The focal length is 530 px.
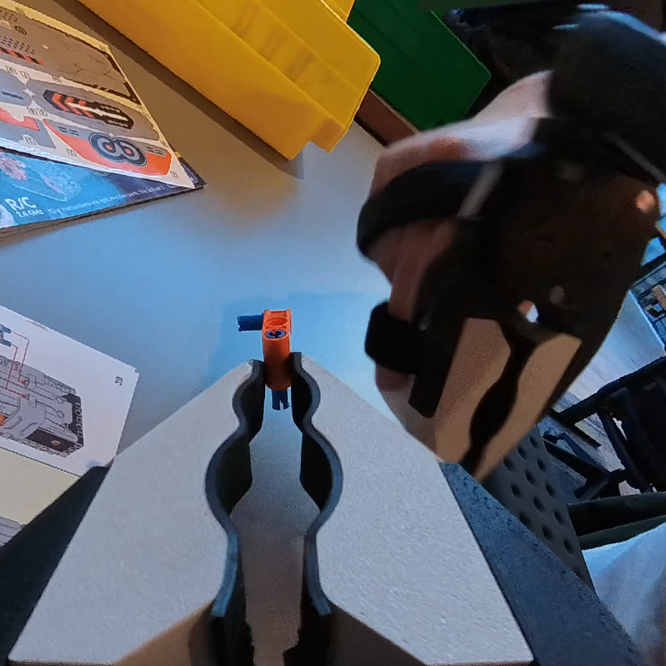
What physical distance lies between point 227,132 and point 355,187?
0.529ft

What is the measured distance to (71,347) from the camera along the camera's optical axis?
0.204 m

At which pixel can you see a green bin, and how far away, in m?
(403, 51), 0.720 m

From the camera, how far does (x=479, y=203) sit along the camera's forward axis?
0.192m

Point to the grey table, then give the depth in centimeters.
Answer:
(197, 271), 29.2 centimeters

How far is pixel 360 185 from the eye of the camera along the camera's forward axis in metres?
0.564

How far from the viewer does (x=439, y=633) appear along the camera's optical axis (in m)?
0.064

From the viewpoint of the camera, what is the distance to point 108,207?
27.1 cm

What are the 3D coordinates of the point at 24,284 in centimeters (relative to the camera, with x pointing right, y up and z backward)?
(-12.5, 1.9, -20.8)

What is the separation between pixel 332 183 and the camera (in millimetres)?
515

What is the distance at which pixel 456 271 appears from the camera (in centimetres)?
18.5

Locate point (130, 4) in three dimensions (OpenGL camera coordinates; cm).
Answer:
(-14.2, 22.0, -39.0)

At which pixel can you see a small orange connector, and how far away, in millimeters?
(276, 341), 142 millimeters

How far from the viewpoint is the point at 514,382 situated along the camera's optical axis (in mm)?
221
